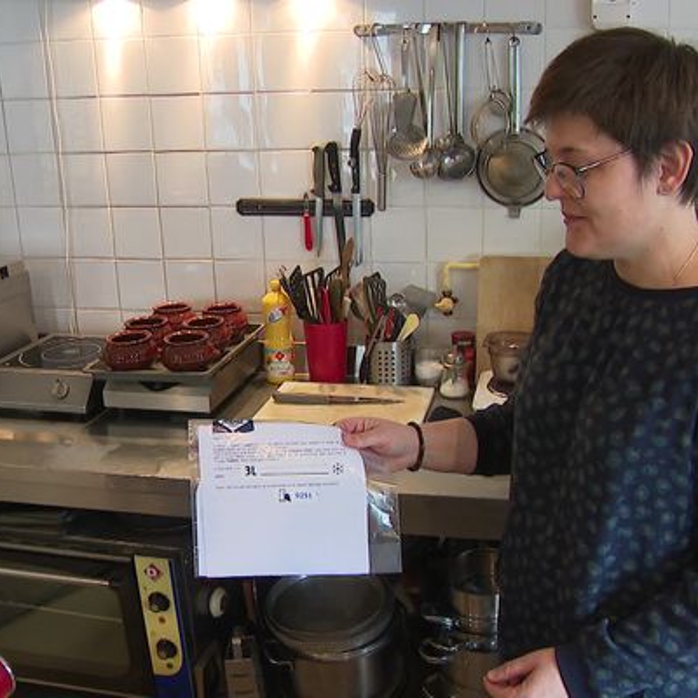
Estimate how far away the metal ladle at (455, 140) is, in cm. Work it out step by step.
Opposite edges: (465, 23), (451, 181)
True span across the view ≈ 32.4 cm
Apparent span = √((465 − 451)² + (181 − 23)²) = 159 px
Focal length ≈ 880 px
Distance from the camera = focal length × true span ÷ apparent span = 880 × 32.4 ÷ 159 = 179.3 cm
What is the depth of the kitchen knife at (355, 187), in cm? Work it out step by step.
Opposite edges: (355, 127), (356, 265)
True span across the view ≈ 29.2 cm
Apparent span = √((356 − 355)² + (265 − 127)²) = 138 px
Distance from the camera = focal length × true span ÷ apparent span = 880 × 29.2 ÷ 138 = 186.2 cm
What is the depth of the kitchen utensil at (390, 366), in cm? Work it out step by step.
Opposite edges: (393, 341), (393, 385)
True span across the view ≈ 9.3 cm
Apparent span = 385 − 341 = 44 px
Distance from the camera = focal length × true span ÷ apparent span = 880 × 9.3 ÷ 44 = 186.0 cm
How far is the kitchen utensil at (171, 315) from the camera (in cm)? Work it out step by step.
Opposite edges: (152, 313), (194, 313)
True span across the view ≈ 9.0 cm
Apparent span = 194 − 152 = 42 px
Distance from the camera = focal length × true span ÷ apparent span = 880 × 9.0 ÷ 42 = 188.6 cm
